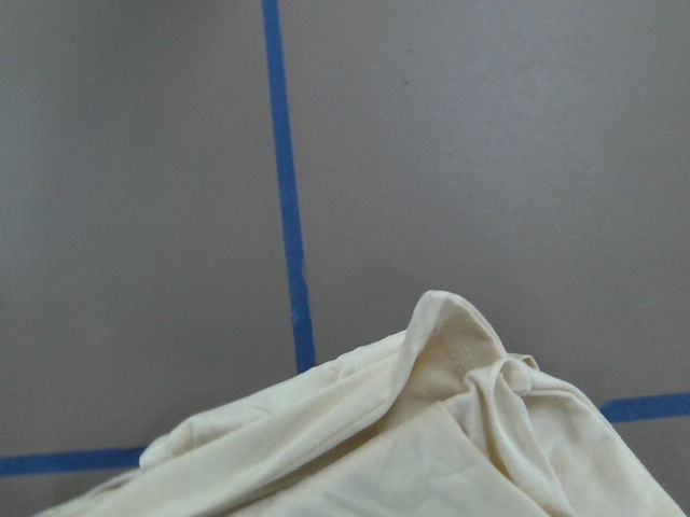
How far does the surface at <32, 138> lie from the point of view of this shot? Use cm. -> around 31.1 cm
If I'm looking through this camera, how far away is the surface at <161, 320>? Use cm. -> around 26.9 cm
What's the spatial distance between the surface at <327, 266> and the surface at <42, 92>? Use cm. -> around 22.3 cm
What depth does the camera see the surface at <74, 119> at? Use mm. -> around 310 mm
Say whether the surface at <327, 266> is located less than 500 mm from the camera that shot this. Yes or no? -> yes
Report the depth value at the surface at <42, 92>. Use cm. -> around 31.9 cm
